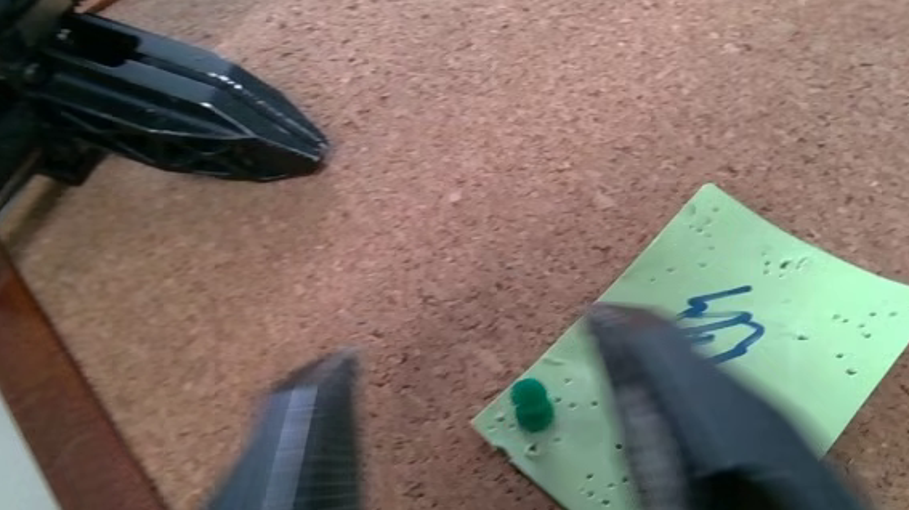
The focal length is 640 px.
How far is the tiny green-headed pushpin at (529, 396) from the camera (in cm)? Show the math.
Actual span ≈ 1.1 cm
Endpoints: (523, 378), (540, 430)
Span in the image = sqrt((540 - 523)^2 + (430 - 378)^2) = 55 px
Distance from the camera = focal length * actual span / span in the image = 640 * 1.1 / 55 = 12.8 cm
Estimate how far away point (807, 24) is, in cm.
16.9
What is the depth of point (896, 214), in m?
0.14
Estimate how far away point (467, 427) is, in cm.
13.0
